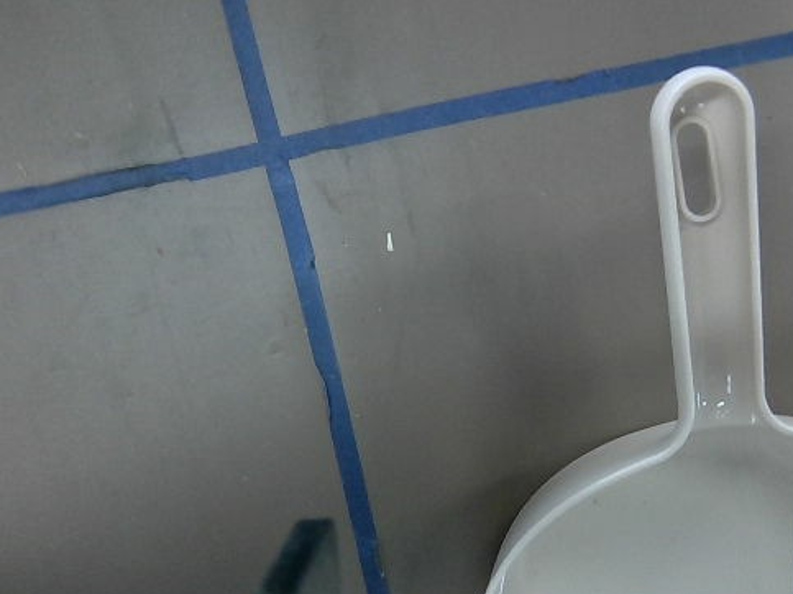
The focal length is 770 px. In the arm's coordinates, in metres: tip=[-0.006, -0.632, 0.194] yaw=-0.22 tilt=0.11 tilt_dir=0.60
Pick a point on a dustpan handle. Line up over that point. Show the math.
Dustpan handle: at (701, 110)
Spot straight below the gripper: (516, 375)
Offset right in the picture ≈ 0.080 m
Offset up in the picture ≈ 0.112 m
Picture right, in the arm's axes = (cos(yaw), sin(yaw)) = (cos(-0.22), sin(-0.22)) = (0.976, -0.218)
Picture up, in the arm's axes = (-sin(yaw), cos(yaw)) = (0.218, 0.976)
Move = offset right × picture right + offset up × picture up = 0.080 × (0.976, -0.218) + 0.112 × (0.218, 0.976) = (0.102, 0.092) m
Goal = tip + move = (-0.006, -0.632) + (0.102, 0.092) = (0.096, -0.540) m
Distance to move = √(0.102² + 0.092²) = 0.137 m
Lined up already (within 0.02 m)? 0.137 ≥ 0.02, so no
